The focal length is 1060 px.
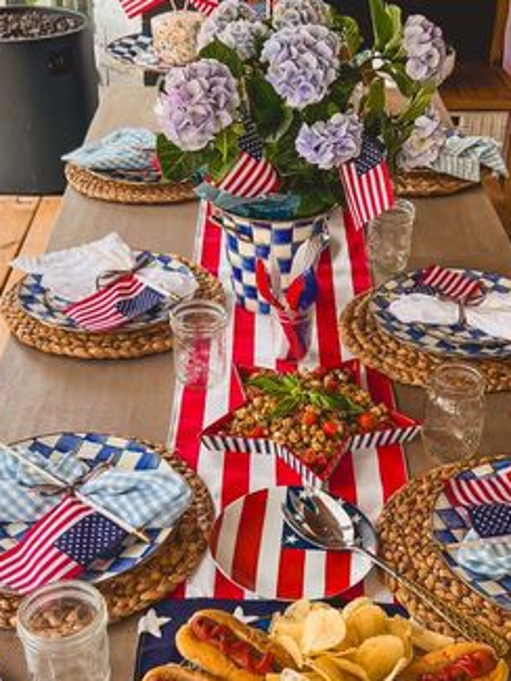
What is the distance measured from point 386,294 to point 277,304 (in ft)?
0.75

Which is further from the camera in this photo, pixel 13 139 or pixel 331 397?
pixel 13 139

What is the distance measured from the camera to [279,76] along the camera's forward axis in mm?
1428

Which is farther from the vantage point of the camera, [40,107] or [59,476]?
[40,107]

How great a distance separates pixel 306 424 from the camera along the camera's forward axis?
1.38m

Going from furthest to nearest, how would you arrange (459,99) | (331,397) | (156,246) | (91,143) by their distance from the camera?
(459,99)
(91,143)
(156,246)
(331,397)

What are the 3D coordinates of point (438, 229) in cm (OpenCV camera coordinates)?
(35, -21, 204)

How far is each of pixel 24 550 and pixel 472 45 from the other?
10.7ft

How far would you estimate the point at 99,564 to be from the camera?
1172 mm

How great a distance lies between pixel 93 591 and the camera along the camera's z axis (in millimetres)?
1042

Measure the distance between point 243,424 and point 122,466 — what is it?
0.18m

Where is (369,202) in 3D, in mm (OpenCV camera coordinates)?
(162, -196, 1508)

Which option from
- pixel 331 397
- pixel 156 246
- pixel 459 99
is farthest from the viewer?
pixel 459 99

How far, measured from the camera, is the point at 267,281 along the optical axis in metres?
1.70

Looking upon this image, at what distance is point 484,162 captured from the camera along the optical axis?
2.20 metres

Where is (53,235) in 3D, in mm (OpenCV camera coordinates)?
(-370, -191, 1954)

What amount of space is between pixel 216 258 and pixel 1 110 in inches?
80.8

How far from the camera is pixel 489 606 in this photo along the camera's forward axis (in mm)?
1128

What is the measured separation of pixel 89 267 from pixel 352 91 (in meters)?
0.53

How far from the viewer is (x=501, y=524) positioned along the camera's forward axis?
1224 mm

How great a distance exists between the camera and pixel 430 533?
1.22m

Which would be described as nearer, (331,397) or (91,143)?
(331,397)

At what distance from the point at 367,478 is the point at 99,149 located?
3.78 ft
